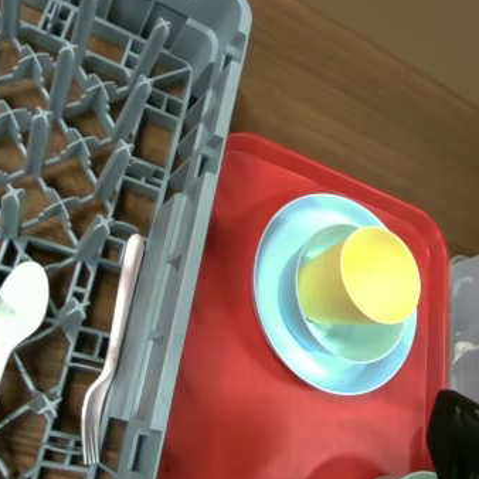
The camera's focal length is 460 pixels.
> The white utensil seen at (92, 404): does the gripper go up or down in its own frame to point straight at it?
Down.
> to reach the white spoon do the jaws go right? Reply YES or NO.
NO.
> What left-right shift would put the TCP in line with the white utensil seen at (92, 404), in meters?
Left: 0.08 metres.
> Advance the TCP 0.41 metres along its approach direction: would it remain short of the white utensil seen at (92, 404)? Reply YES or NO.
NO.
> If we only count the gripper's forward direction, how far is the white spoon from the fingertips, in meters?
0.18 metres.
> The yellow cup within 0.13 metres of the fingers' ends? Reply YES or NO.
NO.
